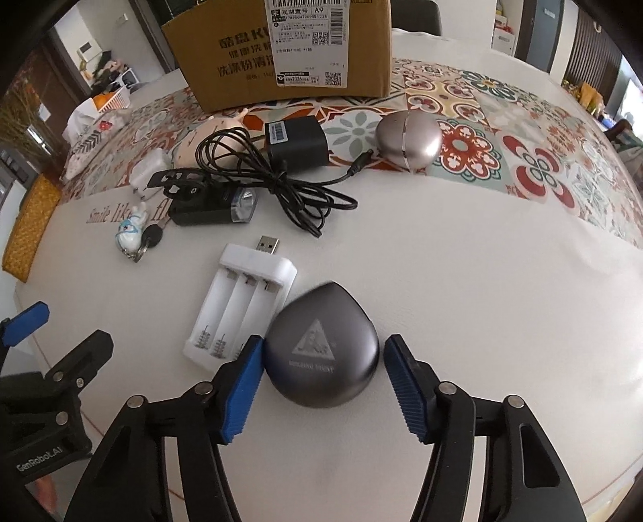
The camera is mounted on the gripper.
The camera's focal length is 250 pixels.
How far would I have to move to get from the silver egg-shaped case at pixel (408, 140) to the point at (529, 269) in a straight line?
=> 12.1 centimetres
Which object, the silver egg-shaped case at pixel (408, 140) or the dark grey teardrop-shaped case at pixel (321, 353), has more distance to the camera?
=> the silver egg-shaped case
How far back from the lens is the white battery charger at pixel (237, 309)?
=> 13.8 centimetres
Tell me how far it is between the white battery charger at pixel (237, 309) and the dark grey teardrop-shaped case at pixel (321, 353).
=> 6.3 centimetres
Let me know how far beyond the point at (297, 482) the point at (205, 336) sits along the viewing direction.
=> 3.1 centimetres
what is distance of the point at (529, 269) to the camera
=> 12.5 centimetres
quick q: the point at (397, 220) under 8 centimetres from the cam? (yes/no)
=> no
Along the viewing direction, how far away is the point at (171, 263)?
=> 16.5 centimetres
